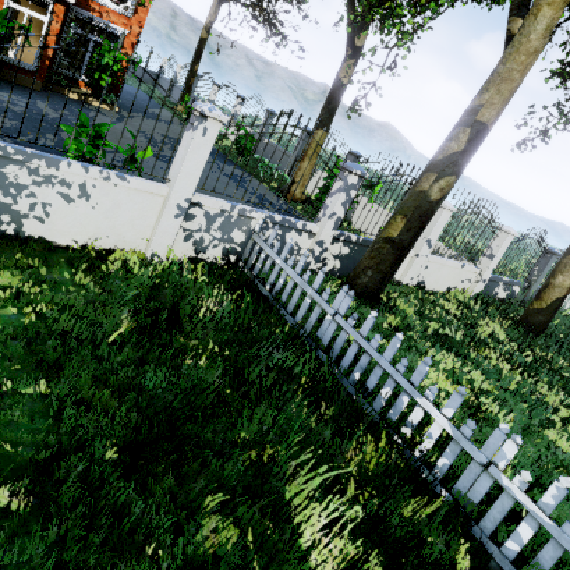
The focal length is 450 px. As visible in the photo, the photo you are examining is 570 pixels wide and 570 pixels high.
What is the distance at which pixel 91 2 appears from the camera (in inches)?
594

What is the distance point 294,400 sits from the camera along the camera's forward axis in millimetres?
5421

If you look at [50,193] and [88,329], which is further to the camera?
[50,193]

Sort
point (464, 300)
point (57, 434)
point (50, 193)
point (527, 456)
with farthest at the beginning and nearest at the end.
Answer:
1. point (464, 300)
2. point (527, 456)
3. point (50, 193)
4. point (57, 434)

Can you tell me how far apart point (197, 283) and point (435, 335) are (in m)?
4.80

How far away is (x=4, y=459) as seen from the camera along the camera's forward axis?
10.9 feet

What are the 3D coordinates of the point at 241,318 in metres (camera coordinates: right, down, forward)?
(-0.64, 0.44, 6.49)

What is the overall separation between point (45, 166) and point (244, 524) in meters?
4.70

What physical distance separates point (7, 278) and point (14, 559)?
3.26 metres

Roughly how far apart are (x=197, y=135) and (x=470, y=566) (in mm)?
5796

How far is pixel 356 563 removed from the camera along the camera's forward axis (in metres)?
3.95

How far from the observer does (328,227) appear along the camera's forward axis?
28.7ft

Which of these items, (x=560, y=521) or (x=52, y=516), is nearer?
(x=52, y=516)

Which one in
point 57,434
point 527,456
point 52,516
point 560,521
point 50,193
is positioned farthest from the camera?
point 527,456

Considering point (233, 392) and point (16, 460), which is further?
point (233, 392)

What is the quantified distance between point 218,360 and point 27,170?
3.42 meters

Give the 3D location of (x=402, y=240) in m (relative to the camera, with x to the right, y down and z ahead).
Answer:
(2.12, -0.87, 8.30)

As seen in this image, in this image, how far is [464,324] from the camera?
10.3m

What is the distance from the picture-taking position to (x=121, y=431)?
391 centimetres

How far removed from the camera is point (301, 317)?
6.75 m

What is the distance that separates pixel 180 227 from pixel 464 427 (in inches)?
187

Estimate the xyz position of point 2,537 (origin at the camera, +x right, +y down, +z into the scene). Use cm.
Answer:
(-177, 154, 289)

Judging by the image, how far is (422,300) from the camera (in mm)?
10372
